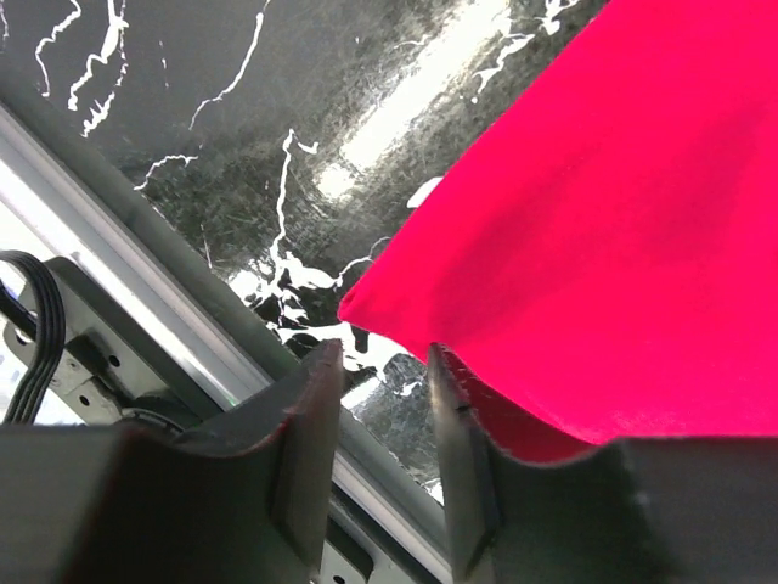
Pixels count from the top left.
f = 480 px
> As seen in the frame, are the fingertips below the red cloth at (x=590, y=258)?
Yes.
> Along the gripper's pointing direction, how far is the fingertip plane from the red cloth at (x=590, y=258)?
7 millimetres.
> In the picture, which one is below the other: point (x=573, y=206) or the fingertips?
The fingertips.
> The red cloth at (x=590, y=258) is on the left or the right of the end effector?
Right.
